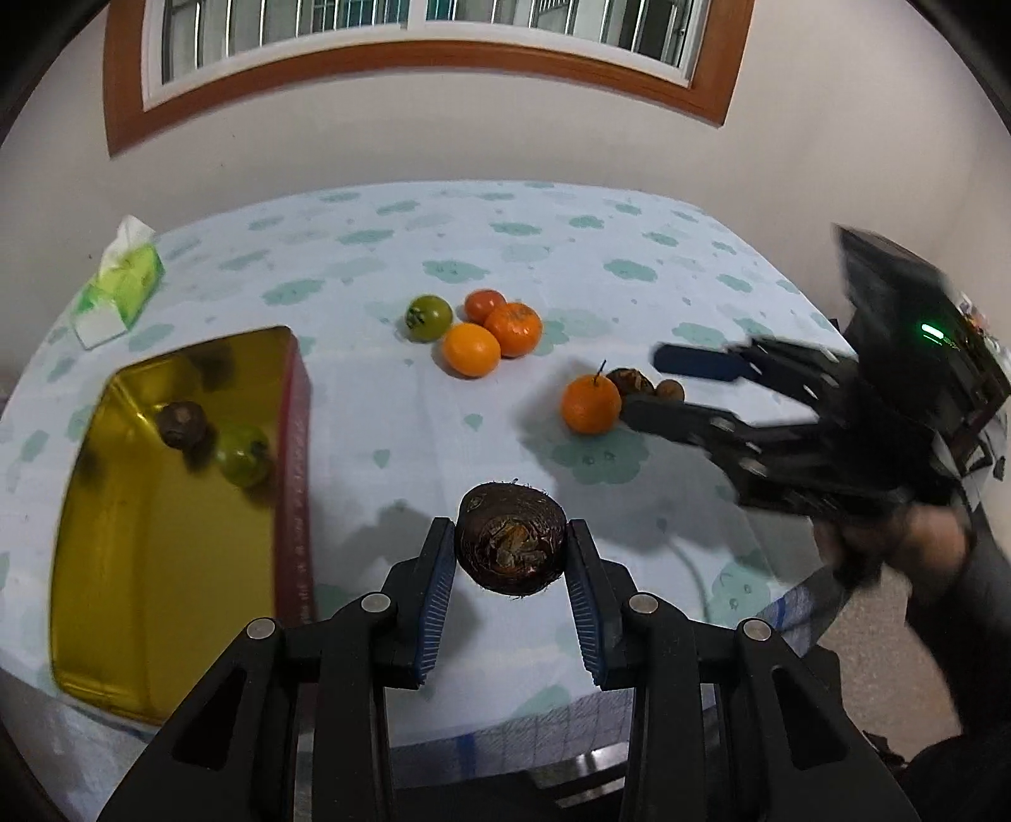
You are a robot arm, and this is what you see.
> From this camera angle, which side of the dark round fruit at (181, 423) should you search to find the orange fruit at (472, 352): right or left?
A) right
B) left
A) right
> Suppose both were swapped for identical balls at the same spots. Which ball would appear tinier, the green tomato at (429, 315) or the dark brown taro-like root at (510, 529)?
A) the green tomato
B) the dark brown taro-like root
A) the green tomato
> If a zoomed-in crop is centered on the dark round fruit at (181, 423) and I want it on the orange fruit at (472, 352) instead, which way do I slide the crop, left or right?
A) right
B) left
A) right
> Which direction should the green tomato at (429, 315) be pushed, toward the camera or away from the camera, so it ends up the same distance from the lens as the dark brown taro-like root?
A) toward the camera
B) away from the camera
A) toward the camera
